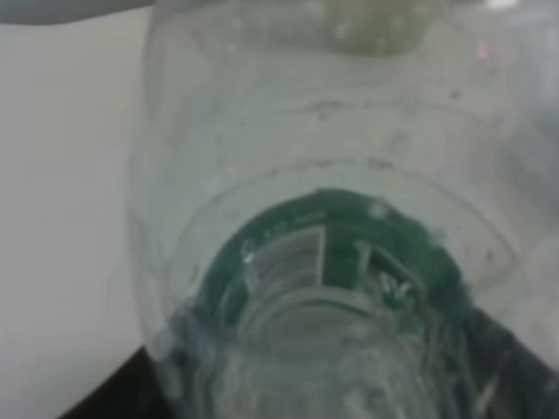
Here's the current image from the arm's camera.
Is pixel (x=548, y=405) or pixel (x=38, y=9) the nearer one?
Pixel (x=548, y=405).
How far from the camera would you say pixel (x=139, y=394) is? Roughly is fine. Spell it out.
Nine centimetres.
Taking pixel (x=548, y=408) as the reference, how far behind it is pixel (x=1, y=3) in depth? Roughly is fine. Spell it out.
Twenty-three centimetres.
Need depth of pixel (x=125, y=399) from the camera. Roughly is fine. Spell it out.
Nine centimetres.
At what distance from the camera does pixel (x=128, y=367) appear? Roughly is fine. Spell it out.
Ten centimetres.
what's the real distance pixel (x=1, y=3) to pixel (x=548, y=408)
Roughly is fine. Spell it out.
Thirty-two centimetres.
